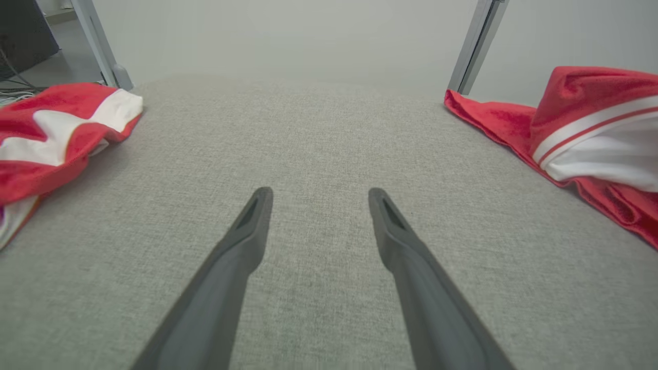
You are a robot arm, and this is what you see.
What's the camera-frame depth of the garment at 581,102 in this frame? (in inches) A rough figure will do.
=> In camera coordinates, the garment at 581,102 has a depth of 8 in.
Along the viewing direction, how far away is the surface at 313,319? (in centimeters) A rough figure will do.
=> The surface at 313,319 sits 13 cm from the camera.
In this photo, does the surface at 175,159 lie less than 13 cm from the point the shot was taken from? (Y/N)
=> N
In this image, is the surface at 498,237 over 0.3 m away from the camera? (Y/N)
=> N
